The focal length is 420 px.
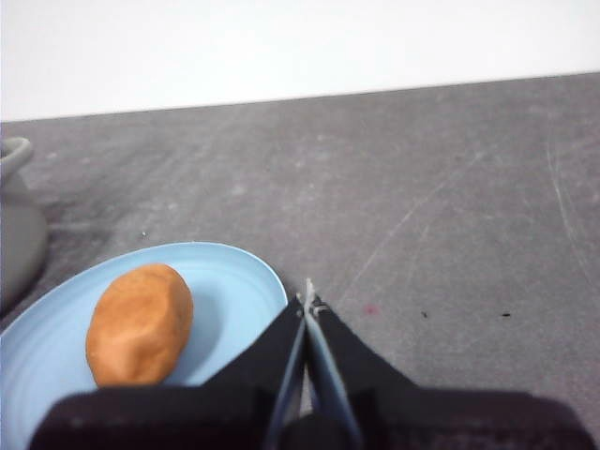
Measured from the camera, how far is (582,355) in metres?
0.252

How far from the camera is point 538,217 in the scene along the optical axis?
371mm

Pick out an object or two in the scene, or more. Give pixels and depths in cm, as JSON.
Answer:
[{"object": "plate", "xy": [235, 292], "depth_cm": 33.1}, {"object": "potato", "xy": [139, 324], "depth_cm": 24.1}]

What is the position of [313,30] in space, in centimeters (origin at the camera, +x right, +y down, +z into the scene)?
(1.0, -32.0, 70.1)

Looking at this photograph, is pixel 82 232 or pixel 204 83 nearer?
pixel 82 232

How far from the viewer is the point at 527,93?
0.633m

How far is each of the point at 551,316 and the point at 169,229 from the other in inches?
13.53

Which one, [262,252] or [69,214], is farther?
[69,214]

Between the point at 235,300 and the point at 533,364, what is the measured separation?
0.204m

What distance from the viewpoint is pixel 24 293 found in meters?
0.366

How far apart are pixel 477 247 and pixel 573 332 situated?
99mm

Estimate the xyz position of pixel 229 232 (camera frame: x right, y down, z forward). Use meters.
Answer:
(-0.077, 0.008, 0.416)

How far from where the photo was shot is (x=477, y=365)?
256 mm

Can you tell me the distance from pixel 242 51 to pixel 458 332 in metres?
0.626

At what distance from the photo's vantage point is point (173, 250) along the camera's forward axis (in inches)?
14.21

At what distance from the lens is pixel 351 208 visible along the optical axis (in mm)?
424

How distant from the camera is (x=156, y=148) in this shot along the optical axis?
633 millimetres

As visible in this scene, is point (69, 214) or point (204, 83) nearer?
point (69, 214)
